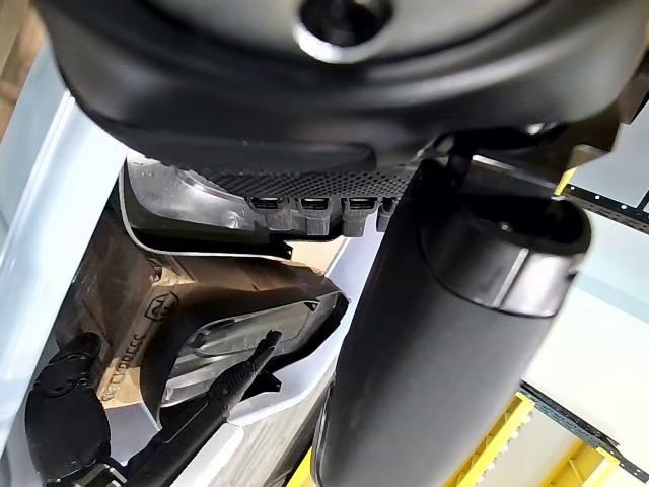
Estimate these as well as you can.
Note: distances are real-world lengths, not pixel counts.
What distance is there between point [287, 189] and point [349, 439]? 7.3 centimetres
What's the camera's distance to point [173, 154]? 5.5 centimetres
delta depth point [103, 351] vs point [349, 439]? 18.8 centimetres
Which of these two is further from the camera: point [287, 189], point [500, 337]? point [287, 189]
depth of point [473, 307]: 5.3 centimetres
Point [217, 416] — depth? 25.8 centimetres
